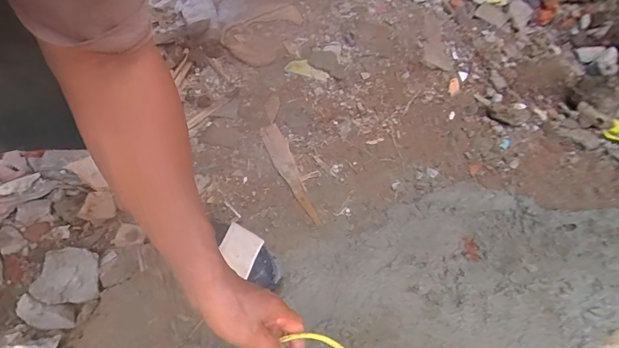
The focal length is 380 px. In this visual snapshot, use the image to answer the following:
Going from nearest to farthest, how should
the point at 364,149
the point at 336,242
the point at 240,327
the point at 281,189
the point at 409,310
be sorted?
the point at 240,327 → the point at 409,310 → the point at 336,242 → the point at 281,189 → the point at 364,149

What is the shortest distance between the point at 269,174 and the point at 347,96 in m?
0.326

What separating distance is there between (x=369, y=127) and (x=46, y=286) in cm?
75.5

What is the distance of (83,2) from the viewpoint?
25.4 cm

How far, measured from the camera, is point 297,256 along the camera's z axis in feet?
2.512

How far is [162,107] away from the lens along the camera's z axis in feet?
1.062

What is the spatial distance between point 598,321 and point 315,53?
894 millimetres

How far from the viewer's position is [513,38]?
1271mm

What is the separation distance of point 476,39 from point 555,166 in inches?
19.44

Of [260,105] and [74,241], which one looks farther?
[260,105]

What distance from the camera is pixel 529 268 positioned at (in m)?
0.768

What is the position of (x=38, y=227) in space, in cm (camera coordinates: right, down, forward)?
(-53.5, 10.6, 75.8)

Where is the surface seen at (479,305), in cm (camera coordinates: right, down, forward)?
(31.9, 24.6, 72.0)

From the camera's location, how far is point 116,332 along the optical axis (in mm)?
659

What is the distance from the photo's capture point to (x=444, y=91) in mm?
1089

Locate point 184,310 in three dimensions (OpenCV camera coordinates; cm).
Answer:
(-21.9, 24.0, 67.3)

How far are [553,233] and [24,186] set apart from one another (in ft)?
3.702

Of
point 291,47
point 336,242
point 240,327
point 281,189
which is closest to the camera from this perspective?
point 240,327

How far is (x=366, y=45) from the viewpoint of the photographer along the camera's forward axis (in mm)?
1129

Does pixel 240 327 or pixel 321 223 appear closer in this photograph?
pixel 240 327

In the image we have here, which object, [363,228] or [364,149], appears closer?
[363,228]

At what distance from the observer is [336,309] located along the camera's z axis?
2.305ft

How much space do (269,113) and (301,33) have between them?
0.340 metres
